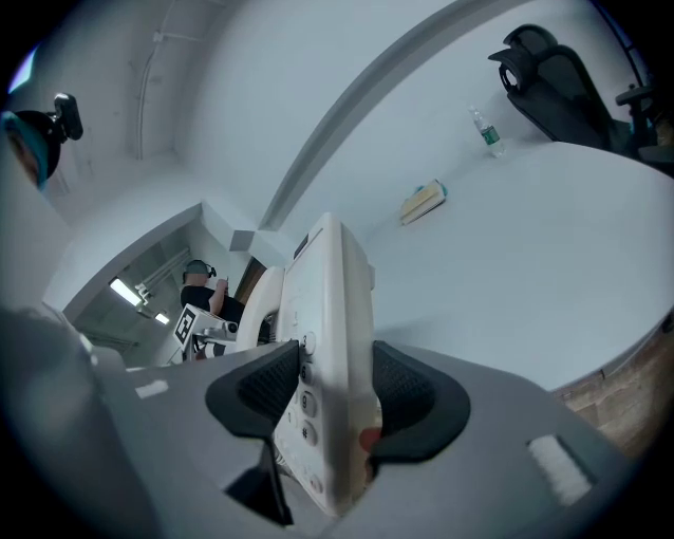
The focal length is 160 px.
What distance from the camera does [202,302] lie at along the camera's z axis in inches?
36.56

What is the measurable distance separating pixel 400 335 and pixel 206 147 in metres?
2.002

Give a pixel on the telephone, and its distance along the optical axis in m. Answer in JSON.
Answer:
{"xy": [328, 391], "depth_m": 0.071}

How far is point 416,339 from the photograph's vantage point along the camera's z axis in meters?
0.282

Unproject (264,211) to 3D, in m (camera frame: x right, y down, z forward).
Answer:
(-0.629, -0.498, 1.273)

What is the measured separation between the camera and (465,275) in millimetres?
285

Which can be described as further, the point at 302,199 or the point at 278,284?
the point at 302,199

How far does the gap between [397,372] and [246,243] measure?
5.918 feet

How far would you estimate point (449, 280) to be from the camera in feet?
1.028

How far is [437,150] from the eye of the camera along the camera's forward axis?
70.0cm

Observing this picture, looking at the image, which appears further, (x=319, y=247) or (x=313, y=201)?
(x=313, y=201)

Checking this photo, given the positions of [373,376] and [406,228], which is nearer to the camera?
[373,376]

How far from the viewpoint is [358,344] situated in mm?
90

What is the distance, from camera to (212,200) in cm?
124.5

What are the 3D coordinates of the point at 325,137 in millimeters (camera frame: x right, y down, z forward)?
(-74, -865, 871)

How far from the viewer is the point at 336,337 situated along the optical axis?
0.084m

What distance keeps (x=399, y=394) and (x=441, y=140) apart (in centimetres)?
114.3

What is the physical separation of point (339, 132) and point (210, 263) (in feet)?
9.816
